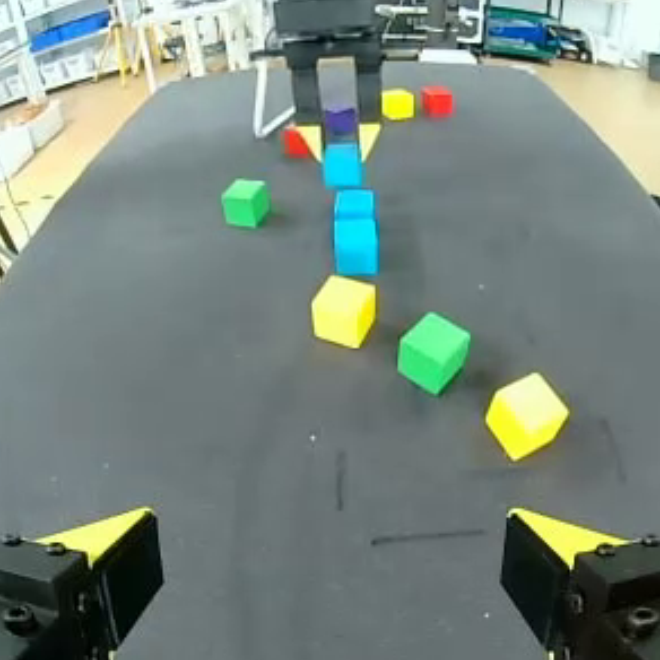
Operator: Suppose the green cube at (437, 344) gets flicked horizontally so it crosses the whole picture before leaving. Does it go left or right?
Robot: Left
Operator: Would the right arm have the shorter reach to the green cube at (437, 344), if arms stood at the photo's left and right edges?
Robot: Yes
